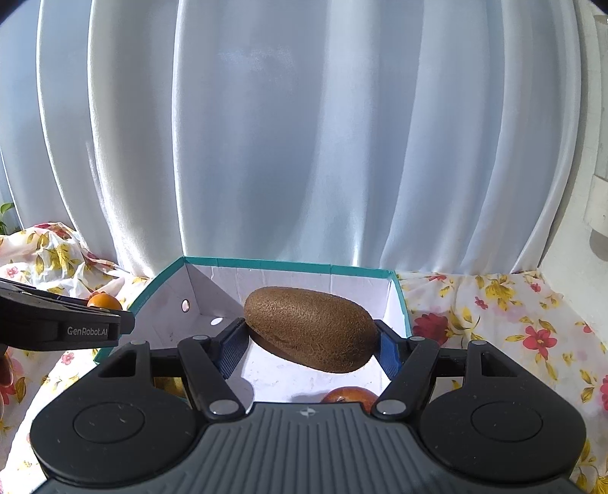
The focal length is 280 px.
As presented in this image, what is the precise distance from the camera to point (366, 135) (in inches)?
14.46

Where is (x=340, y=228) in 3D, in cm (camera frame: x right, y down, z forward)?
(5.3, -4.5, 45.5)

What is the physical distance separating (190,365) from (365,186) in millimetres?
383

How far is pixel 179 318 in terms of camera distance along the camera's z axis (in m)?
0.366

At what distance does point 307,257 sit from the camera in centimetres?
48.7

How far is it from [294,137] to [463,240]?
1.106 feet

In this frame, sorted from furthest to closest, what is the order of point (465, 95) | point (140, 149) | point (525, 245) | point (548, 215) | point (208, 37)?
point (525, 245), point (548, 215), point (140, 149), point (465, 95), point (208, 37)

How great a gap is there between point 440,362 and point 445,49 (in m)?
0.415

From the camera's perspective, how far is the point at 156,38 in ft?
0.901

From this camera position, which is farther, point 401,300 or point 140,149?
point 140,149

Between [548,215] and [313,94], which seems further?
[548,215]

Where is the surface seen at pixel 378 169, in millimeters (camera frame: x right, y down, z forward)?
(106, -128, 397)

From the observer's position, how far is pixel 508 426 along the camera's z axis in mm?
41

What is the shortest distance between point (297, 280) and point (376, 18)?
1.232 feet

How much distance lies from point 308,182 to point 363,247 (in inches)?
5.71

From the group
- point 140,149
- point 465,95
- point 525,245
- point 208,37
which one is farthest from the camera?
point 525,245

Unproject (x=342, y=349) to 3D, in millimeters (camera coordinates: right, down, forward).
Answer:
(14, 38, 112)

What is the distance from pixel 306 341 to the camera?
0.115m

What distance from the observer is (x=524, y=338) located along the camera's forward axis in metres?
0.337

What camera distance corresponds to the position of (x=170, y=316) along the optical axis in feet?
1.137

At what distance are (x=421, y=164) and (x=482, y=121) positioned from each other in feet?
0.409

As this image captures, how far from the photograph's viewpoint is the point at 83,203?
430 mm
